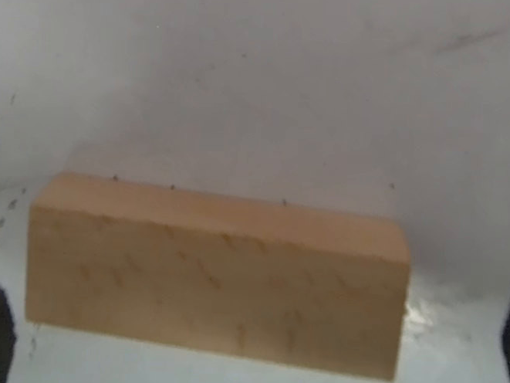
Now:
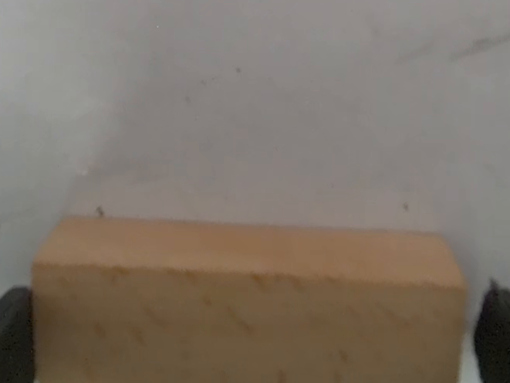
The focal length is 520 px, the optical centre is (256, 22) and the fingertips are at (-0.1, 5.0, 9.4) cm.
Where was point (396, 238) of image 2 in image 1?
[352, 216]
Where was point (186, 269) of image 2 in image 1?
[165, 224]
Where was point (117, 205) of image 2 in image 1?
[131, 172]
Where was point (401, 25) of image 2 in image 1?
[391, 20]
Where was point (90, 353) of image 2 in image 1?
[75, 292]
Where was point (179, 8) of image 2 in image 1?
out of view
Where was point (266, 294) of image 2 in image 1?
[234, 252]
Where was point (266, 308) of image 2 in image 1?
[232, 265]
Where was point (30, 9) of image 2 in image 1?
out of view
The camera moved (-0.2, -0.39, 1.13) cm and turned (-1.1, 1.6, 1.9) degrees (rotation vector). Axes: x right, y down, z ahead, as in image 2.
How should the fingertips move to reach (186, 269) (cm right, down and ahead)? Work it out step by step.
In image 1: (165, 224)
Lens distortion: small
With the camera's turn undone = (165, 224) rotated by (1.1, -1.6, -1.9) degrees = (157, 217)
Parallax in y = 217 − 269 = -52 px
Pixels from centre = 217 − 22 = 195 px
Depth = (focal length × move down − pixels from centre × move ahead) ÷ parallax = (520 × (-0.39) − 195 × 1.13) ÷ (-52) = (-202.8 − 220.35) ÷ (-52) = -423.15 ÷ (-52) = 8.1 cm
Right of the camera ≈ -1.1 cm
Down from the camera ≈ 3.6 cm
From the fingertips = (right, down, depth) − fingertips = (-1.1, 3.6, 8.1) − (-0.1, 5.0, 9.4) = (-1.0, -1.4, -1.3) cm
If I closed now, would that point be between the fingertips? no
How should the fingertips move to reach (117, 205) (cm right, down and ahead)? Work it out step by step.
In image 1: (131, 172)
Lens distortion: small
With the camera's turn undone = (131, 172) rotated by (1.1, -1.6, -1.9) degrees = (121, 167)
Parallax in y = 167 − 205 = -38 px
Pixels from centre = 167 − 22 = 145 px
Depth = (focal length × move down − pixels from centre × move ahead) ÷ parallax = (520 × (-0.39) − 145 × 1.13) ÷ (-38) = (-202.8 − 163.85) ÷ (-38) = -366.65 ÷ (-38) = 9.6 cm
Right of the camera ≈ -2.6 cm
Down from the camera ≈ 3.2 cm
From the fingertips = (right, down, depth) − fingertips = (-2.6, 3.2, 9.6) − (-0.1, 5.0, 9.4) = (-2.5, -1.8, 0.2) cm
If I closed now, would that point be between the fingertips? maybe
